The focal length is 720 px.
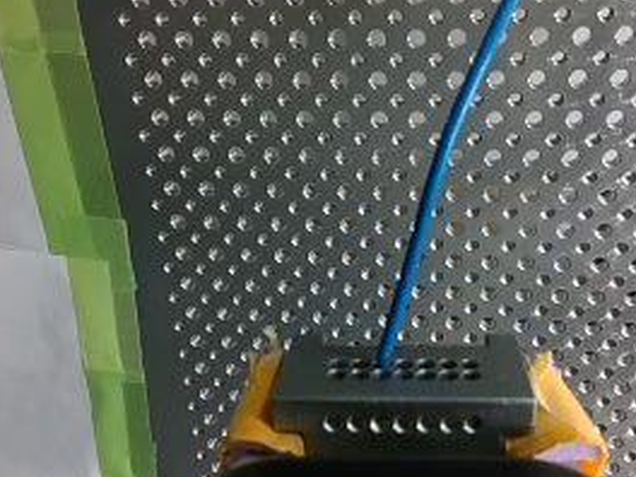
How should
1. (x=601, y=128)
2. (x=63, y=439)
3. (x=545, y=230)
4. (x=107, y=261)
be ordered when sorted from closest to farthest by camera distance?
(x=601, y=128), (x=545, y=230), (x=107, y=261), (x=63, y=439)

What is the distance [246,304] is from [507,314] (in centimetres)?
15.6

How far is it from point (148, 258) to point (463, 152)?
19.8cm

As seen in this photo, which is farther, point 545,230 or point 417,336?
point 417,336

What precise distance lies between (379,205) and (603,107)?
5.01 inches

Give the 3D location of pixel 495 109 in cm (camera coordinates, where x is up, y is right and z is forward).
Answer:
(6.6, 9.0, 36.7)

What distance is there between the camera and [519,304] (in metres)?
0.406

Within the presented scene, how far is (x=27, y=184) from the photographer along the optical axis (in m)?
0.444

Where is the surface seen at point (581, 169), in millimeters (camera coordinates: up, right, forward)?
(36, 137, 369)

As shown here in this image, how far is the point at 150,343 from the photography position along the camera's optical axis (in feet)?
1.544

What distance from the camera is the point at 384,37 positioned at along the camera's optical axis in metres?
0.367

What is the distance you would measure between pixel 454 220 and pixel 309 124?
94 millimetres

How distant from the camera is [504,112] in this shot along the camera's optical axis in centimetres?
36.7

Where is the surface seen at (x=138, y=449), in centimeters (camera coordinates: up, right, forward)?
(-14.5, -12.3, 50.8)

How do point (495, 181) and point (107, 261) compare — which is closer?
point (495, 181)

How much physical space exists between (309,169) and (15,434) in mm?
304

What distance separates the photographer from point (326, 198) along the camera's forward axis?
406 mm

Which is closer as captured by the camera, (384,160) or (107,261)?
(384,160)

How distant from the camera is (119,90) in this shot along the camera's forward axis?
0.408 metres

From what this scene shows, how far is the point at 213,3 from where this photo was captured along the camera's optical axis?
0.379 meters

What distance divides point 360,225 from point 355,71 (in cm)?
8.5

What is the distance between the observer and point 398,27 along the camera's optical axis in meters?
0.363

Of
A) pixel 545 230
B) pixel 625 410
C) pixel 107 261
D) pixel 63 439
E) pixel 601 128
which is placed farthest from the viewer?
pixel 63 439
